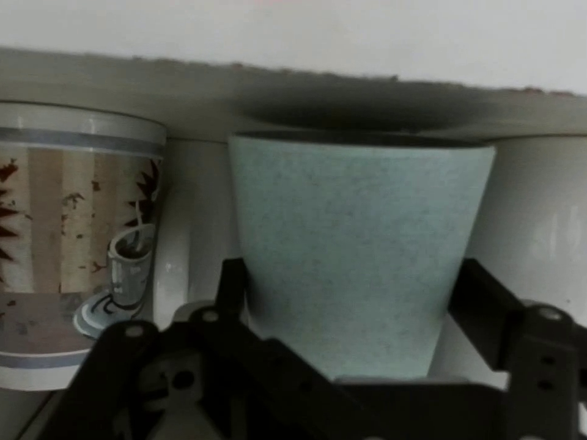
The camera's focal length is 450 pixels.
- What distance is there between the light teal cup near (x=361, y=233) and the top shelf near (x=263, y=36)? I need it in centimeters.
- 5.5 centimetres.
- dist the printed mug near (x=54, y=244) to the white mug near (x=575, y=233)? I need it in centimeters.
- 19.6 centimetres.
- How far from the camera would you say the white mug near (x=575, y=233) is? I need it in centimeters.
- 17.3 centimetres.
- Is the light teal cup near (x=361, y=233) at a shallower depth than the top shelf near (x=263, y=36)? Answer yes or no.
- No.
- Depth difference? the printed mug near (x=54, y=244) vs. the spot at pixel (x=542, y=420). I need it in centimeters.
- 9.2 centimetres.
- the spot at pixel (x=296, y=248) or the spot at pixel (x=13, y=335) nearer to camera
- The spot at pixel (x=296, y=248).
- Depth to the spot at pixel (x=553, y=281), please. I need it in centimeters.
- 17.5 centimetres.
